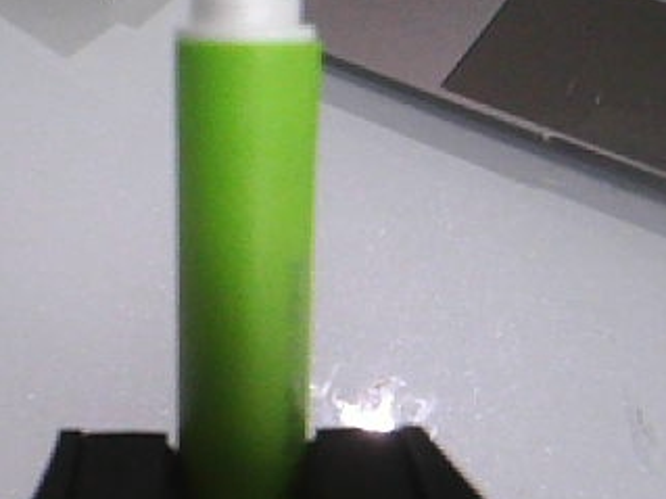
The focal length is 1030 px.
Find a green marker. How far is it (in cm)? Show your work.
Pixel: (247, 107)
Endpoints: (180, 368), (307, 368)
Size in pixels = 307 - 180 = 127 px
Real size ≈ 1.3 cm
Depth = focal length · real size / size in pixels = 1030 · 1.3 / 127 = 10.5 cm
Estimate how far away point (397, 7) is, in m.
0.398
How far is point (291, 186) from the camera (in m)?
0.100
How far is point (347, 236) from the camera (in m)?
0.338
